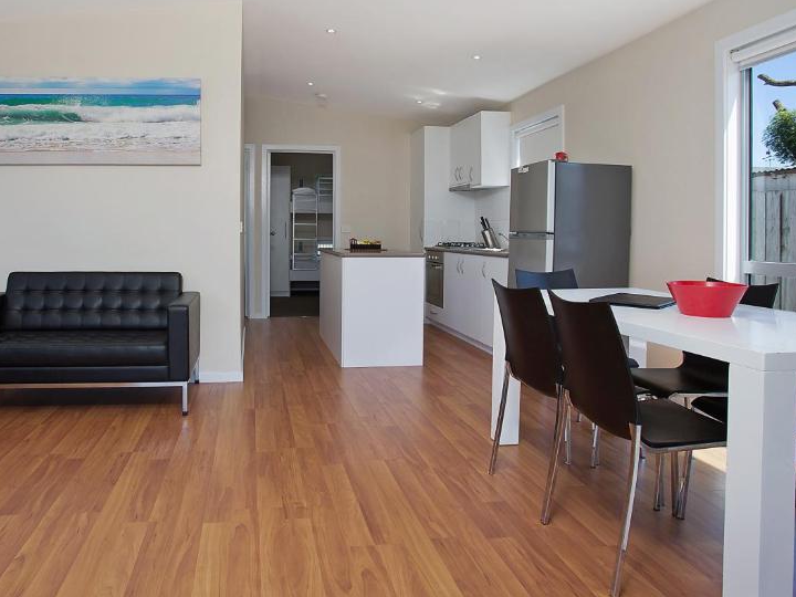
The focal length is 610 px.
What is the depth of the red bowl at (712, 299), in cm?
211.5
